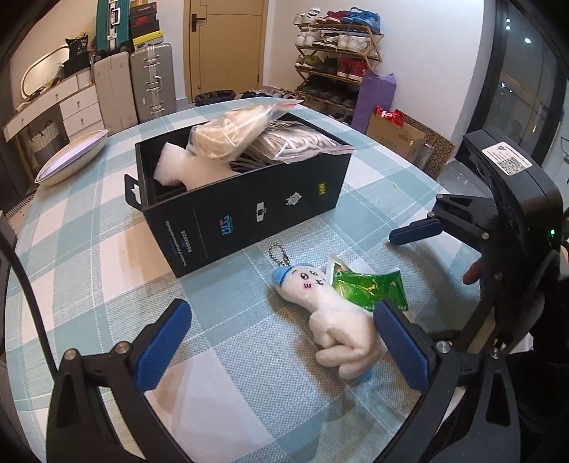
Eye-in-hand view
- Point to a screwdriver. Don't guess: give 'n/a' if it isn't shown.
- n/a
- Quick one: depth of the spot at column 132, row 193 in m?
- 0.139m
- Range to the spot at column 319, row 383 in m?
- 0.119m
- Compare the depth of the spot at column 366, row 82 and the white plush toy at pixel column 328, row 313. Which is farther? Don't guess: give 'n/a' if it isn't shown.
- The spot at column 366, row 82
